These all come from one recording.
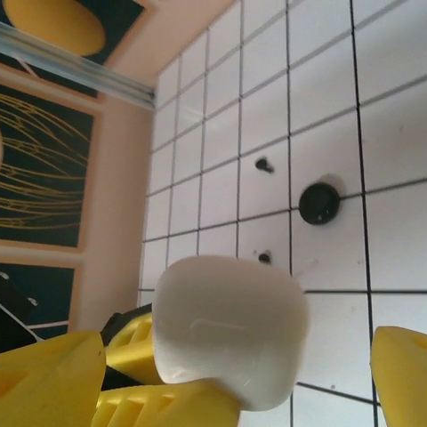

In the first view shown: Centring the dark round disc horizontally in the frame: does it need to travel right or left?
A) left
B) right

A

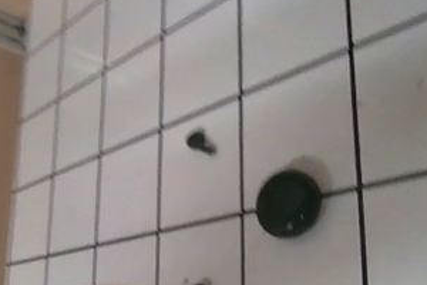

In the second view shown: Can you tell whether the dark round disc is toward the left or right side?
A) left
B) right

B

